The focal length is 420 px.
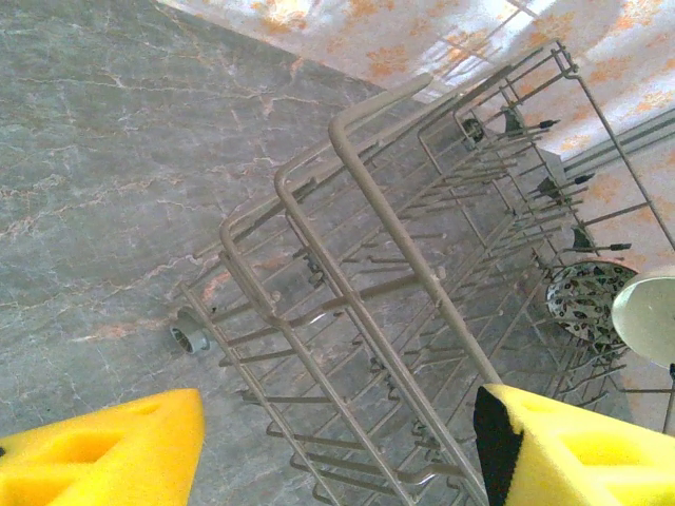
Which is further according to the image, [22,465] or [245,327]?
[245,327]

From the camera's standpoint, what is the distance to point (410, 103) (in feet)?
1.834

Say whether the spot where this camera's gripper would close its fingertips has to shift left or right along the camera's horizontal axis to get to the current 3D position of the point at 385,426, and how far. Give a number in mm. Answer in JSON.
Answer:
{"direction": "right", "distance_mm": 49}

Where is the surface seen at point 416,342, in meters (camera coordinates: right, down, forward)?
(0.089, 0.094, 0.440)

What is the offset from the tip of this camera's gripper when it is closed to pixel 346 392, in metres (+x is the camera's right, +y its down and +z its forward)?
(0.012, 0.092, 0.283)

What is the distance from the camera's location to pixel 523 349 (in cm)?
52.6

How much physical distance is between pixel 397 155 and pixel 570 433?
464mm

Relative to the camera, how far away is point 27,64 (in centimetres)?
31.1

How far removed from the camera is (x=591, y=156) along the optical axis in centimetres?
75.0

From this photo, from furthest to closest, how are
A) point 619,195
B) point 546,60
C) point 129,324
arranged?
point 619,195
point 546,60
point 129,324

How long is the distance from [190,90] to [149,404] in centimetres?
36.2

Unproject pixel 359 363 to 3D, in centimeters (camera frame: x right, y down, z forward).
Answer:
(2.5, 10.4, 39.4)

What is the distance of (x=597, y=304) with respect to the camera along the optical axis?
525 mm

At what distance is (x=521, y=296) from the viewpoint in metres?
0.568

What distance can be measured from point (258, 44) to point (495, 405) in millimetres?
456

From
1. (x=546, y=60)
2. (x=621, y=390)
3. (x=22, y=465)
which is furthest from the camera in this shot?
(x=621, y=390)

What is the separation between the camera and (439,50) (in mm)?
489

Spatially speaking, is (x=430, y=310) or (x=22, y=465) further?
(x=430, y=310)

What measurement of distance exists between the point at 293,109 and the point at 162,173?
165mm

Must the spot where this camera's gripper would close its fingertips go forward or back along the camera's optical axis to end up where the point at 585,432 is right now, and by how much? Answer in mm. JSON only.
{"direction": "back", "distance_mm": 24}

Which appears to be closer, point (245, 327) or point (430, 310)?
point (245, 327)

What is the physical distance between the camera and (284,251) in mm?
386

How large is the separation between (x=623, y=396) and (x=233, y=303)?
2.114 feet

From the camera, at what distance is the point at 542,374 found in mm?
543

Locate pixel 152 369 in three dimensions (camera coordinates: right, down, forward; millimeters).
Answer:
(-130, 83, 297)

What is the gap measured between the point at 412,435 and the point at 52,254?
0.346 m

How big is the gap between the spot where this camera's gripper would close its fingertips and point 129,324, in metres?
0.253
